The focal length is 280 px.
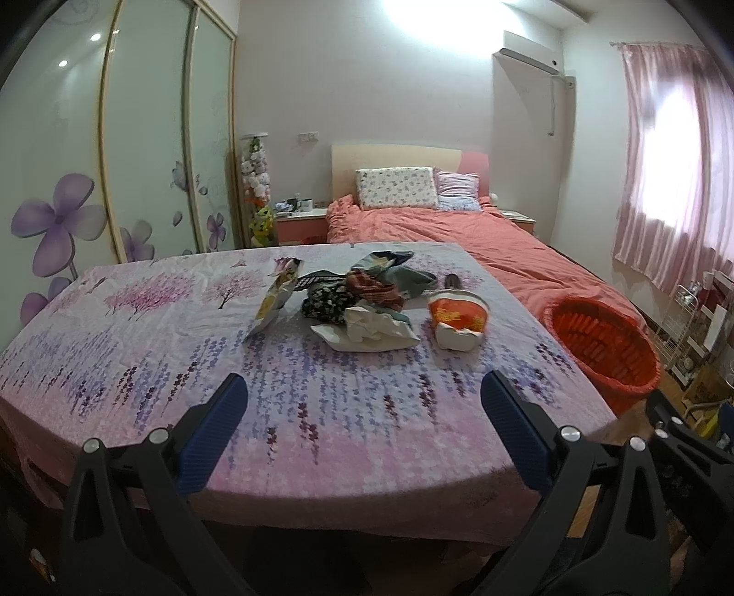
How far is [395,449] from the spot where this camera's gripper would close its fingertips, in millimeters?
133

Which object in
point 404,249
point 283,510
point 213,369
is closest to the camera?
point 283,510

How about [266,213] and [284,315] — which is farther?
[266,213]

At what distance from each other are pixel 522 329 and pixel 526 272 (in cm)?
101.2

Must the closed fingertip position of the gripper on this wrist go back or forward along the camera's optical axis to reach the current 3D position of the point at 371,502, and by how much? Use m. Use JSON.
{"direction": "forward", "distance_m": 0.051}

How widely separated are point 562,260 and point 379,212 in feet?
4.33

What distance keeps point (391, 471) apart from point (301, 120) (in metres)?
2.55

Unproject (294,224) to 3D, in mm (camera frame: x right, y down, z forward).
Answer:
(-561, -587, 2117)

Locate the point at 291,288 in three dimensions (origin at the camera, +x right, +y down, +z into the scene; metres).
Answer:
(-0.095, -0.014, 0.347)

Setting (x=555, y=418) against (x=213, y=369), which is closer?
(x=555, y=418)

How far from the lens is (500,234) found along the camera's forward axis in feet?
5.66

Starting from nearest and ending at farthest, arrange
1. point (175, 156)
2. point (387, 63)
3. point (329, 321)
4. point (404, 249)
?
point (329, 321), point (404, 249), point (175, 156), point (387, 63)

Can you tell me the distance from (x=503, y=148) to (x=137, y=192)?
2.98m

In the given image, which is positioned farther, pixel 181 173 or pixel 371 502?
pixel 181 173

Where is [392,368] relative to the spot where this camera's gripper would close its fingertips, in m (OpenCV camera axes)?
(0.030, 0.043, 0.178)

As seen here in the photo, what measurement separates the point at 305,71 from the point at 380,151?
102.8 cm

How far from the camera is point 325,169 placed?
226.8 centimetres

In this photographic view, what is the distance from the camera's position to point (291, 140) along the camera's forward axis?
2105 mm

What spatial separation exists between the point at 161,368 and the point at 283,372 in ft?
0.55

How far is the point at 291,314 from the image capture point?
0.40m

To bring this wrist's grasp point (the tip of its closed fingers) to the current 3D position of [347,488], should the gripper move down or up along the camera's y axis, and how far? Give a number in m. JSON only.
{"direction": "down", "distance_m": 0.115}

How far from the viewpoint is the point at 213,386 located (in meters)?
0.27

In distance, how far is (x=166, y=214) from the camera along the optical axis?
47.24 inches

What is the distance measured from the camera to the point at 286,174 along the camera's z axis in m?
2.25

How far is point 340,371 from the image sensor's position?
0.30 m

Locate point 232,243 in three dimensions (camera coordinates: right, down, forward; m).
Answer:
(-1.158, -0.483, 2.215)

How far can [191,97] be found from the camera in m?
1.15
